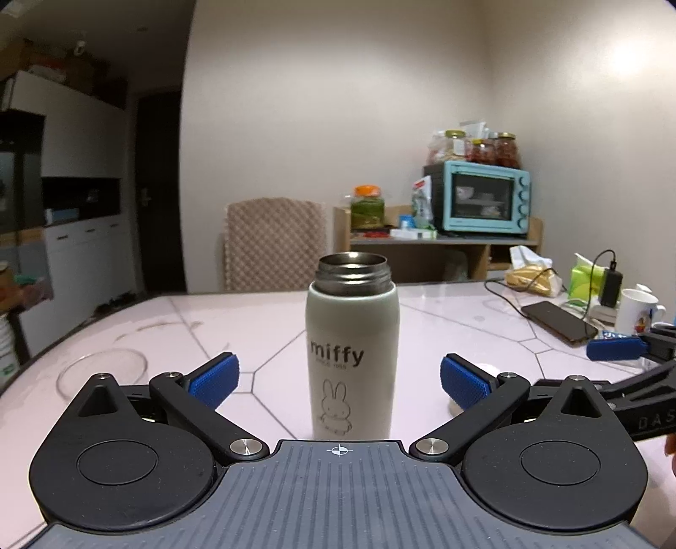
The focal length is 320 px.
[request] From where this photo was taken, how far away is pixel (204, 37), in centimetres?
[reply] It's roughly 114.1 cm from the lens.
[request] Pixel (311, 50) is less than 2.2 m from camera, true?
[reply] yes
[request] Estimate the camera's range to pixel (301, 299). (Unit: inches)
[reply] Somewhere near 25.7 in.
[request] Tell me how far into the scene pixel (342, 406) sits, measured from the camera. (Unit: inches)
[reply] Roughly 8.3 in.
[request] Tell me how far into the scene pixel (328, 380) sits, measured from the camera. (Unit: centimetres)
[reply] 20.8 cm, roughly.
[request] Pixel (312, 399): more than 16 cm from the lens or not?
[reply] yes
